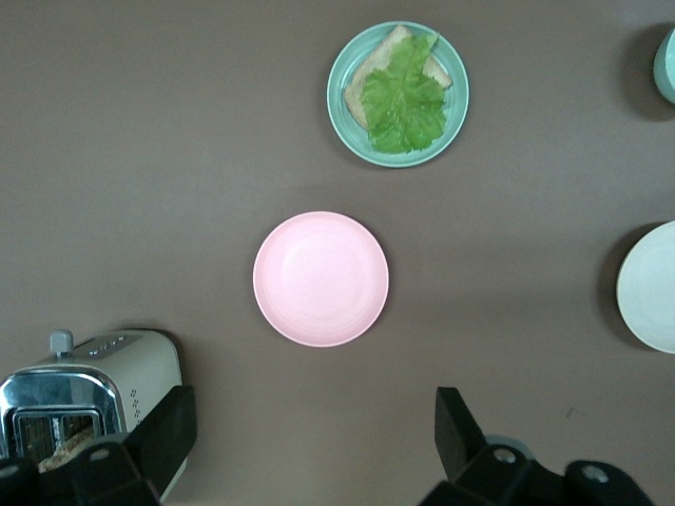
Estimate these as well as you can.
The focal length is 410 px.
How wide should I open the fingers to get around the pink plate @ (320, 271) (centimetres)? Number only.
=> 20.0
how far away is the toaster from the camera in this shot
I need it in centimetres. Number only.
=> 46.6
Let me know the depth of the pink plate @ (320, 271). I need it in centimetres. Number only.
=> 62.2
